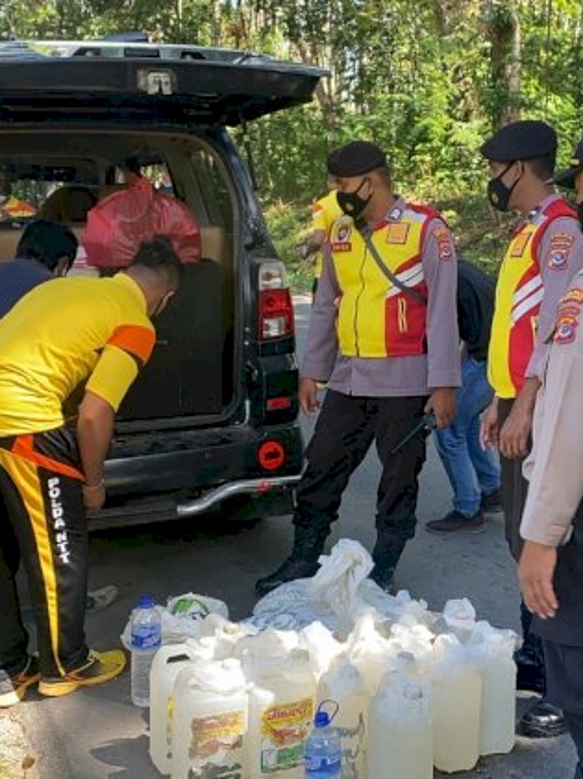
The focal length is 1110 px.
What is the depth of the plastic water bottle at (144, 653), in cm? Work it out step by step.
Edge pixels: (144, 597), (144, 708)
Physical size ≈ 36.3 cm
Size in pixels = 708 - 597 = 111 px
Depth = focal length * physical size / size in pixels = 1110 * 36.3 / 111 = 363.0 cm
